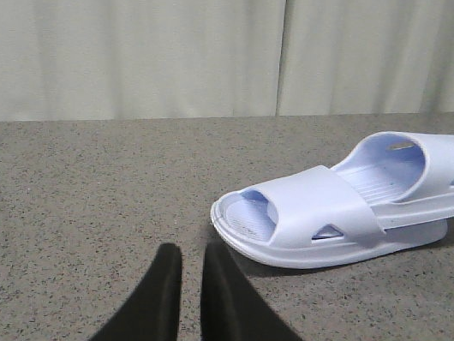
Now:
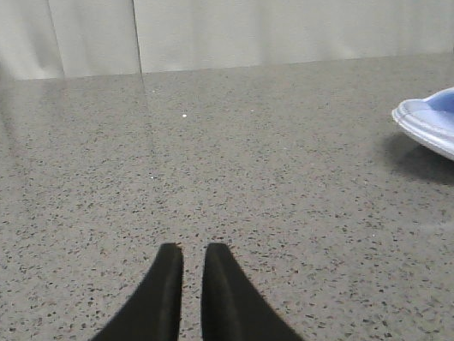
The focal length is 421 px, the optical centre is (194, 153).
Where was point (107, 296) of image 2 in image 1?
out of view
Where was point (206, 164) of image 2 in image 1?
[46, 257]
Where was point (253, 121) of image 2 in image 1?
[98, 197]
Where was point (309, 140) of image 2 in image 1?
[147, 223]
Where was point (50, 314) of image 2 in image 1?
out of view
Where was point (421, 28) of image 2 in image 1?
[250, 95]
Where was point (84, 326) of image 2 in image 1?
out of view
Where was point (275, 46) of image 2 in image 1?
[126, 102]
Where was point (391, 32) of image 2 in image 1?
[226, 96]
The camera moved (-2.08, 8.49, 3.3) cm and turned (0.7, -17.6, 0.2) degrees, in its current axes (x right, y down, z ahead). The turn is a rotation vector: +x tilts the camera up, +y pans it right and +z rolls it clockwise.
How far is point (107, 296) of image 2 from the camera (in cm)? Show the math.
In image 1: out of view, so can't triangulate
Depth by eye ≈ 22.1 cm
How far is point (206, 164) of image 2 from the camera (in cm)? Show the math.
In image 1: (46, 257)
Lens distortion: small
Without the rotation = (46, 257) rotated by (-0.7, 17.6, -0.2) degrees = (181, 257)
Disparity in y = 257 − 164 = 93 px
Pixels from centre = 257 − 153 = 104 px
Depth = (focal length × move down − pixels from centre × move ahead) / disparity = (421 × 8.49 − 104 × 3.3) / 93 = (3574.29 − 343.2) / 93 = 3231.09 / 93 = 34.7 cm
